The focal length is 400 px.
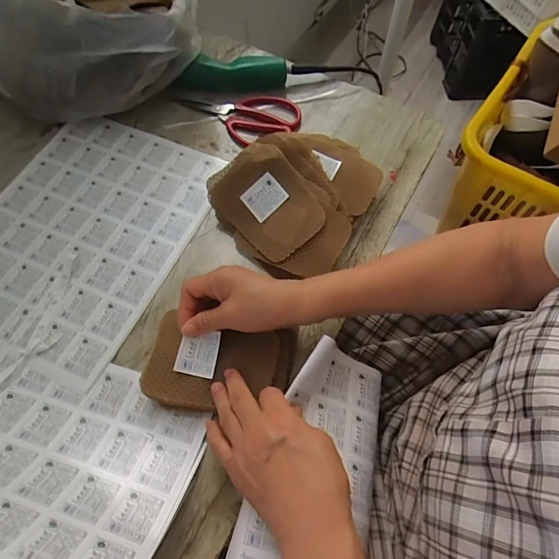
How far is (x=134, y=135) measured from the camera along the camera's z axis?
569 millimetres

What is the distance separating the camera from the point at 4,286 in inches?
18.28

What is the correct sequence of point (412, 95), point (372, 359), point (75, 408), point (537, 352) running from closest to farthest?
1. point (537, 352)
2. point (75, 408)
3. point (372, 359)
4. point (412, 95)

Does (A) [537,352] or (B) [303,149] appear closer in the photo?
(A) [537,352]

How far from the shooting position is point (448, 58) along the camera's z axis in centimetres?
144.0

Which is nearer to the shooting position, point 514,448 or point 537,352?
point 514,448

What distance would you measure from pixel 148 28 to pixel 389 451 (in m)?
0.554

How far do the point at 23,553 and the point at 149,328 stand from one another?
0.705 ft

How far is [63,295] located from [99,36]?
11.99 inches

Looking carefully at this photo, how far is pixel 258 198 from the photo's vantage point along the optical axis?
1.541 feet

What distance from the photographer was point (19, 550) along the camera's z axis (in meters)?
0.274

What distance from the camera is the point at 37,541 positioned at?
11.23 inches

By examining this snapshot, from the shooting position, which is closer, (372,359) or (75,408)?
(75,408)

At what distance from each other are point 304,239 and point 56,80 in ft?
1.219

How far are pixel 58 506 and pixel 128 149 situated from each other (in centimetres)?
43.5

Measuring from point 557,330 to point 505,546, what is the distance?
126mm

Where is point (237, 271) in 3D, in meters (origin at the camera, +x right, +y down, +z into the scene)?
(-0.041, -0.008, 0.383)

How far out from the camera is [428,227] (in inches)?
45.86

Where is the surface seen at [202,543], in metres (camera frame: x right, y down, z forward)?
(-0.067, 0.230, 0.347)

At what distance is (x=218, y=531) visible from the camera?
1.149 feet

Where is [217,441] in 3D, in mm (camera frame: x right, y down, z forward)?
(-52, 136, 335)

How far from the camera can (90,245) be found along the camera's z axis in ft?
1.593

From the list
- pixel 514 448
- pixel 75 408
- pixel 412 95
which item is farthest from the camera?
pixel 412 95
